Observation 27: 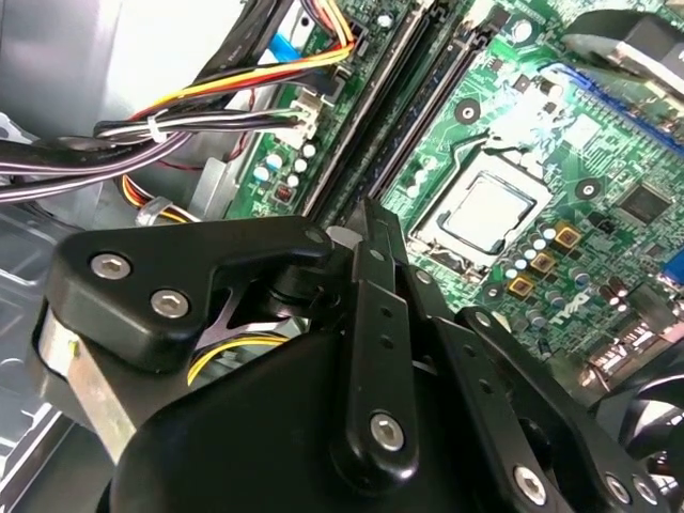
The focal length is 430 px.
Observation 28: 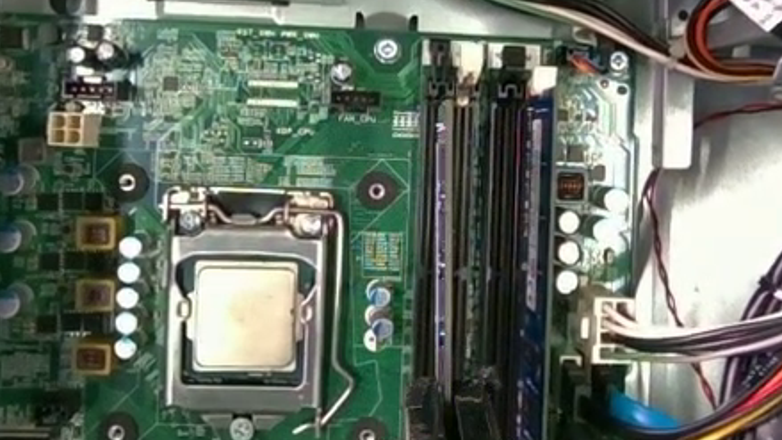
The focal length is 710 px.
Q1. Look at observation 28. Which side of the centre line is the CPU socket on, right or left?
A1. left

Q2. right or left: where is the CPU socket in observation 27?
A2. right

